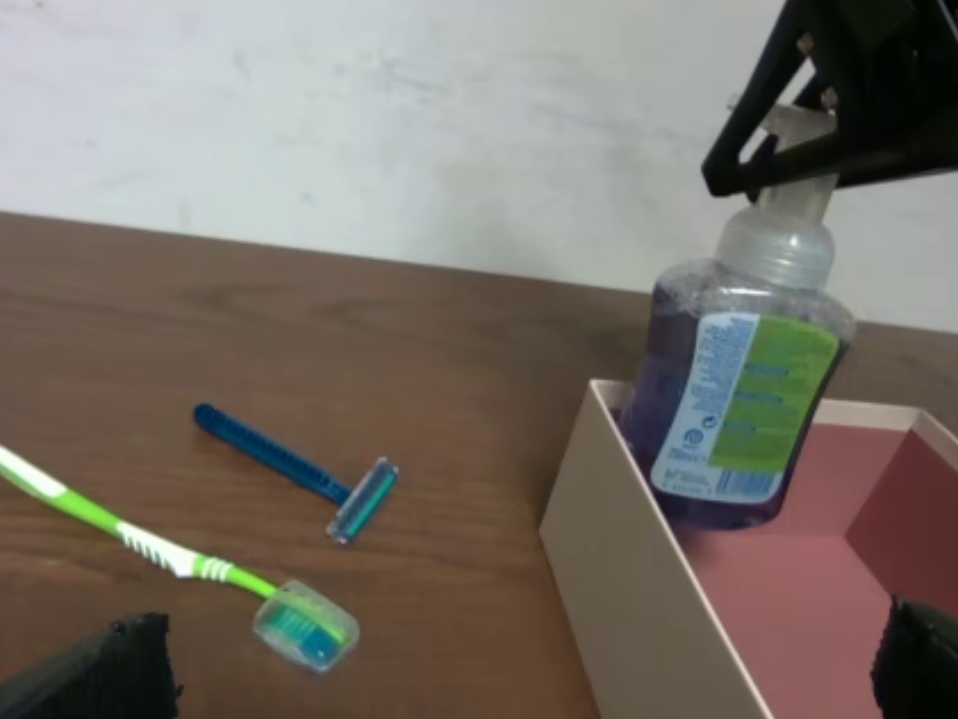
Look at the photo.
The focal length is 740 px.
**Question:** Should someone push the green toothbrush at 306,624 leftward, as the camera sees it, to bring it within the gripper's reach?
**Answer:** no

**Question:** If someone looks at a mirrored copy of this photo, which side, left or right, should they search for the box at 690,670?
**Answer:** left

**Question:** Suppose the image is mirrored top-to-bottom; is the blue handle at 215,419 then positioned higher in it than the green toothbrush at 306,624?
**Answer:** no

